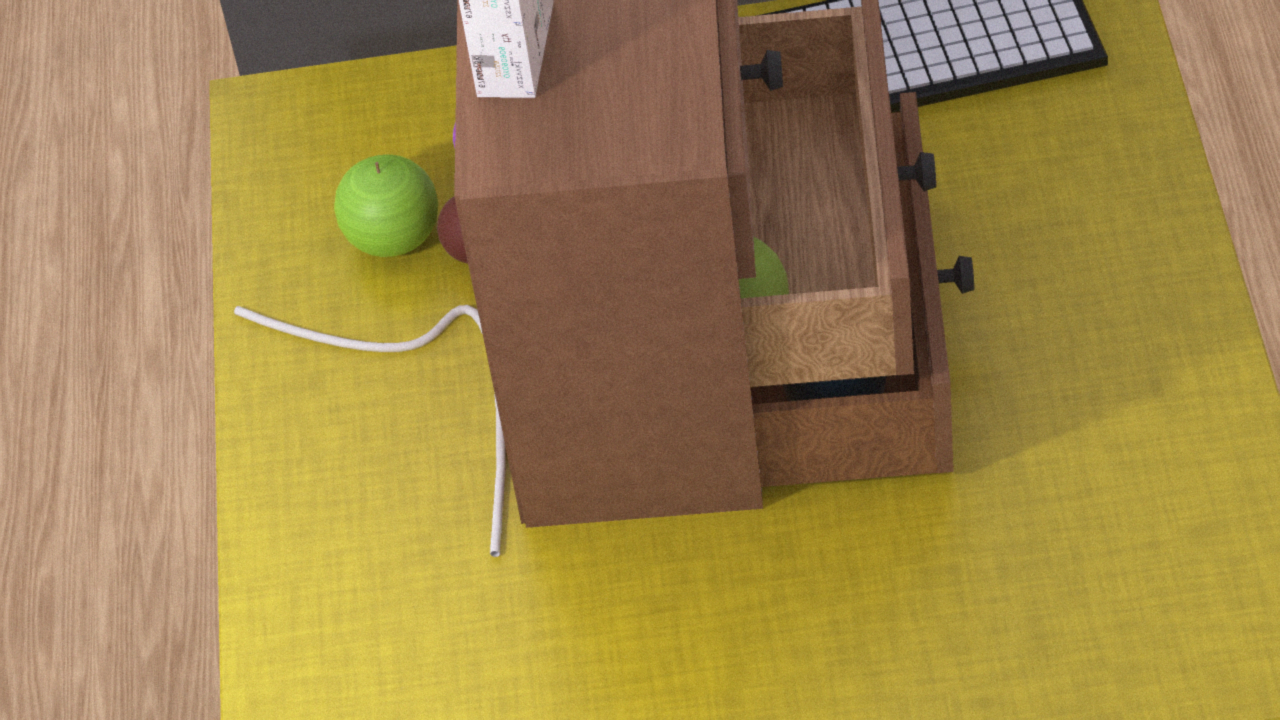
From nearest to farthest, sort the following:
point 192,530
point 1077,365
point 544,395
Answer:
point 544,395 → point 1077,365 → point 192,530

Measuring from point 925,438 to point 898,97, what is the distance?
374 millimetres

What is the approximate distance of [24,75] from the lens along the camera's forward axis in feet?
12.217

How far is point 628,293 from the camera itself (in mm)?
2080

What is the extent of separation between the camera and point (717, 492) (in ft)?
7.356

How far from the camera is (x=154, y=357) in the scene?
341.5 centimetres

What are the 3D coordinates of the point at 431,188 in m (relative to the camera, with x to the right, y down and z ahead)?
(-0.159, -0.131, 2.424)

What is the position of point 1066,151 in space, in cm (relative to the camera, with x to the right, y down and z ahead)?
(33.0, -16.1, 245.6)

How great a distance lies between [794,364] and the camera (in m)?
2.160

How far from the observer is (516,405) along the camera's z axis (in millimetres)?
2164

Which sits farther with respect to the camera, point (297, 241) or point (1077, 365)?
point (297, 241)

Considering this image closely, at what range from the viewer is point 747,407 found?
2.172 metres

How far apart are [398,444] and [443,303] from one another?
139 mm

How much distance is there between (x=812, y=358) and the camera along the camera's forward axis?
215.6cm

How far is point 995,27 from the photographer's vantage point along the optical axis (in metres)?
2.528

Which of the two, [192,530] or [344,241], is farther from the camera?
[192,530]

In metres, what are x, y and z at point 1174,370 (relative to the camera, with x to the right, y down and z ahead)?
(0.388, 0.008, 2.304)

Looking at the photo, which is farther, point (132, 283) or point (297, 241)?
point (132, 283)

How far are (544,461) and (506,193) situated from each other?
0.269 meters

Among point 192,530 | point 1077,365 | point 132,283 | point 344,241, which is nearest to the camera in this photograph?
point 1077,365

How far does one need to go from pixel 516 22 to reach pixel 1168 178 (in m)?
0.641

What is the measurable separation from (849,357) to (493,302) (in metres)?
0.252

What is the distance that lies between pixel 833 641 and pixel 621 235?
339mm
